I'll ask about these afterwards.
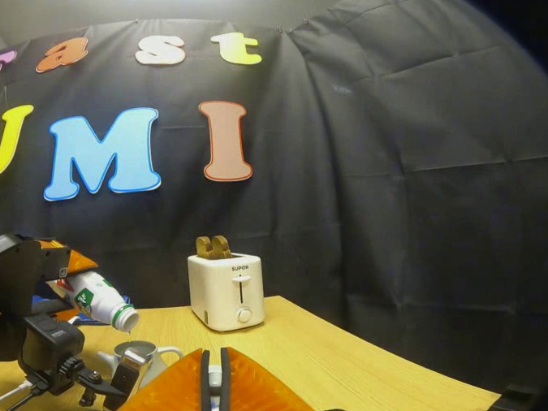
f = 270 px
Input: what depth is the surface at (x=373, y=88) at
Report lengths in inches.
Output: about 25.6 in
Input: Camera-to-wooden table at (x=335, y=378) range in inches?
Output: about 9.9 in
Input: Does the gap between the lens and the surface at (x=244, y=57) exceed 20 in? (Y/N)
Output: Y
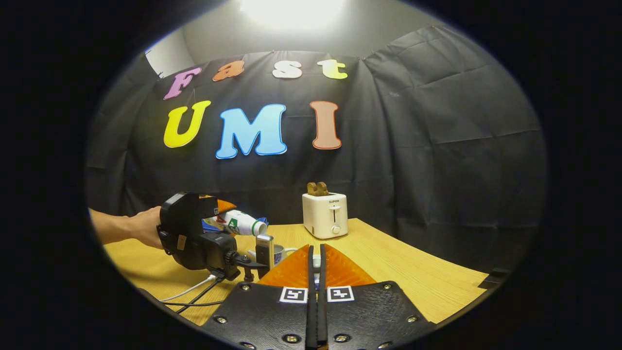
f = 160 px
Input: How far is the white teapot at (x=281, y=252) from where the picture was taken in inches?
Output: about 11.0 in
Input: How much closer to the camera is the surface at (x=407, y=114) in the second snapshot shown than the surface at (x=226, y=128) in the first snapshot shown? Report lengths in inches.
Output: 10.1 in
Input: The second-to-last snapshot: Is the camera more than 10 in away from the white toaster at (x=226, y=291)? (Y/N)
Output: Y
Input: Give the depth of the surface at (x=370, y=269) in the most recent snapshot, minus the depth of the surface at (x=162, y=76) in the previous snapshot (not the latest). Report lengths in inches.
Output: -20.6 in
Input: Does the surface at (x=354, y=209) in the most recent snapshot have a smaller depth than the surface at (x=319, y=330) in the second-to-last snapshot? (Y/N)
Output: N
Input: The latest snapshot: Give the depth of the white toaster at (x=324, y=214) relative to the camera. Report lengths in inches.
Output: about 18.9 in
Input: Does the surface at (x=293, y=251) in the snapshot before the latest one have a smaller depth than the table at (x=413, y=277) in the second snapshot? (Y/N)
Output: N
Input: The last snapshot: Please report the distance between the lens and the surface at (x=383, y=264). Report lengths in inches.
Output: about 10.4 in
